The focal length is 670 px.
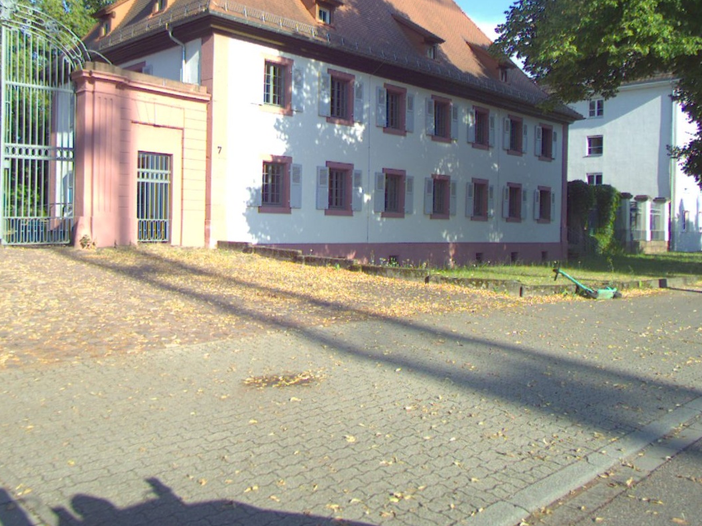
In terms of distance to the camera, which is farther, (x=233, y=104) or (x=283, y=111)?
(x=283, y=111)

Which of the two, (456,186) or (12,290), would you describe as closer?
(12,290)

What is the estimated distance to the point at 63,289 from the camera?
9614 millimetres

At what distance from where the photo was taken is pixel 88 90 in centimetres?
1543

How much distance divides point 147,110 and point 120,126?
0.96 metres

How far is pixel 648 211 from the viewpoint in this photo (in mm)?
45435

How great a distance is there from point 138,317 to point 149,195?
13.2 m

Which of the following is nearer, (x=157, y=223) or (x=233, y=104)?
(x=233, y=104)

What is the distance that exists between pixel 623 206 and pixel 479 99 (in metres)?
17.4

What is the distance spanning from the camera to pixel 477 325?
9.44 m

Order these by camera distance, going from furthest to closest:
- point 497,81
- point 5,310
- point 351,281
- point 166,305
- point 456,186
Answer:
point 497,81 > point 456,186 > point 351,281 > point 166,305 > point 5,310

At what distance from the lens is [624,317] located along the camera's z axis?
11.4m

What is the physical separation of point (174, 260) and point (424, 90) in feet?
49.0

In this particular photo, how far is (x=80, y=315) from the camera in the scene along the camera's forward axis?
784cm

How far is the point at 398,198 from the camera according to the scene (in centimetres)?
2545

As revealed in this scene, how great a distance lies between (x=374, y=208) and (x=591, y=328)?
48.1 ft

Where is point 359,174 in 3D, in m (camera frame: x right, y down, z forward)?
(0.24, -2.94, 23.22)

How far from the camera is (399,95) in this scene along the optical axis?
2524 centimetres

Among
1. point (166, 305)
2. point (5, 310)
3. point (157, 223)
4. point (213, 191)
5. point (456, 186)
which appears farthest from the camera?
point (456, 186)

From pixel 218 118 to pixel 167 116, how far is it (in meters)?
1.56

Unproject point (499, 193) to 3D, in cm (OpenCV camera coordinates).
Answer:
(641, -298, 3081)

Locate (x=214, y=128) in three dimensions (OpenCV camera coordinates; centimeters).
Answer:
(-384, -365, 1828)

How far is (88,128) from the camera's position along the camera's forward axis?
15.5m
